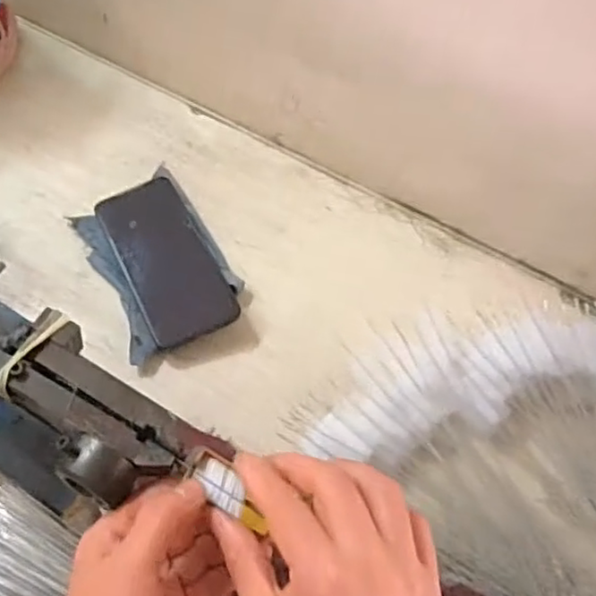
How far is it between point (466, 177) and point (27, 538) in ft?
1.567

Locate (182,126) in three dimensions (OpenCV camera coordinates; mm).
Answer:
(-126, -181, 663)

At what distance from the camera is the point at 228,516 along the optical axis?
33.1 cm

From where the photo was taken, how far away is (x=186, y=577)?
0.345m

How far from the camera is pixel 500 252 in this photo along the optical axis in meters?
0.663

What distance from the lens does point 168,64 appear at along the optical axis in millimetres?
655

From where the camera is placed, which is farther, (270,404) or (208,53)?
(208,53)

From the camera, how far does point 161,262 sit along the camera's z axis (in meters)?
0.558

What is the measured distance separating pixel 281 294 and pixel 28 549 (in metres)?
0.289

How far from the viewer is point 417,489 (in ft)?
1.728

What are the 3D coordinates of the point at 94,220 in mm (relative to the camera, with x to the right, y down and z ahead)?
(-192, -72, 576)

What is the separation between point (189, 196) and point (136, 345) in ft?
0.572

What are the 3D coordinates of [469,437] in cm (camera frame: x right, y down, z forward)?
(12.4, 10.6, 54.9)

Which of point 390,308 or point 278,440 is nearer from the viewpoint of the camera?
point 278,440

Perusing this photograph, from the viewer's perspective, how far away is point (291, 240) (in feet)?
2.021

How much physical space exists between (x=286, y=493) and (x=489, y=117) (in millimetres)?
391

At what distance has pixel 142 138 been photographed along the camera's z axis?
650mm

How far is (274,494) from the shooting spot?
1.048ft

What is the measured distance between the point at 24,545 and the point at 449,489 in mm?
318

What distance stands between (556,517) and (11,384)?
425mm
